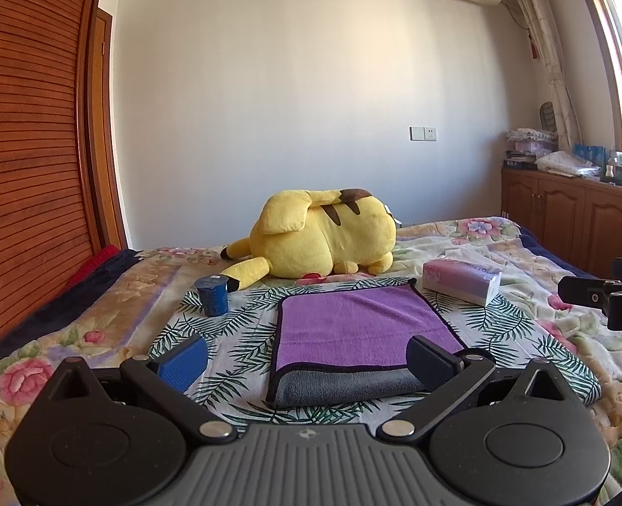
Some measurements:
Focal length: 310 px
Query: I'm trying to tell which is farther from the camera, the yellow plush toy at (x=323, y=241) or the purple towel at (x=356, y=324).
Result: The yellow plush toy is further away.
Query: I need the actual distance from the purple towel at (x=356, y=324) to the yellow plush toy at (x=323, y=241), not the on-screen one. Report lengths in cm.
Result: They're about 30.3 centimeters apart.
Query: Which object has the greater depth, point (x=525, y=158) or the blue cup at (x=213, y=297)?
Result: Point (x=525, y=158).
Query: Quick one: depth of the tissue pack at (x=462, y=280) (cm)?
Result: Roughly 53.9 centimeters from the viewpoint.
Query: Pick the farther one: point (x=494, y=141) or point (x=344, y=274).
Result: point (x=494, y=141)
